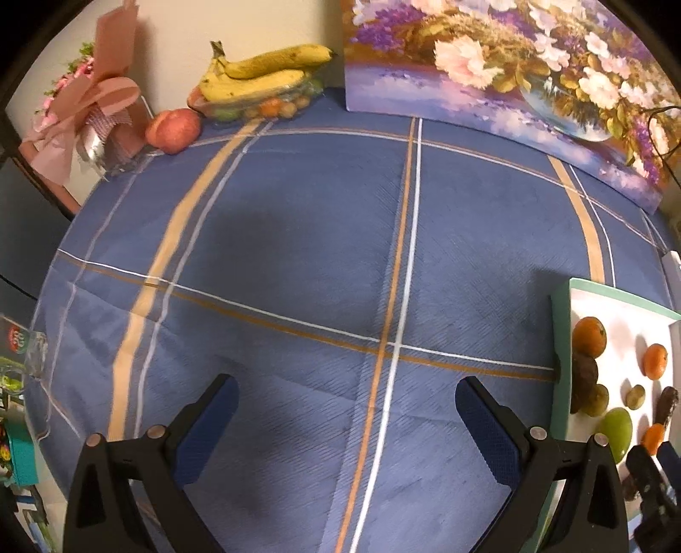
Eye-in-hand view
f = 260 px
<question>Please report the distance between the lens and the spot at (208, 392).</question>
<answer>85mm</answer>
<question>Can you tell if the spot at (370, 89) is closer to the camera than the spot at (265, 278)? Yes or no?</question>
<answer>no</answer>
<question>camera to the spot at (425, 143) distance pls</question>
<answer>245mm</answer>
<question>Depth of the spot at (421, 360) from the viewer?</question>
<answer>165mm</answer>
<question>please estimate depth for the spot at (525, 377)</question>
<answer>151mm</answer>
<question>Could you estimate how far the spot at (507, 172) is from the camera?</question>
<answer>223mm</answer>
